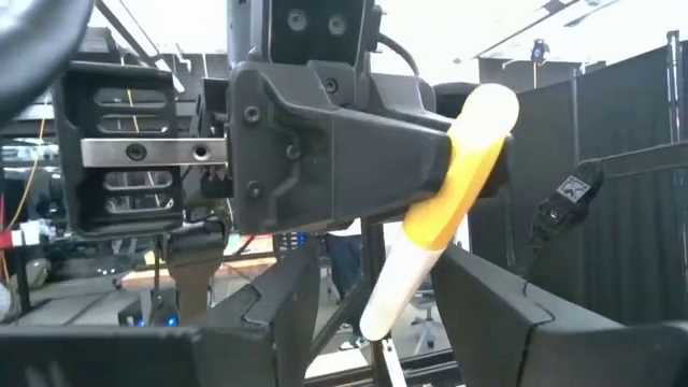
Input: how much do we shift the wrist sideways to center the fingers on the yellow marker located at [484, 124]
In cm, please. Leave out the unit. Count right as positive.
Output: 1.5
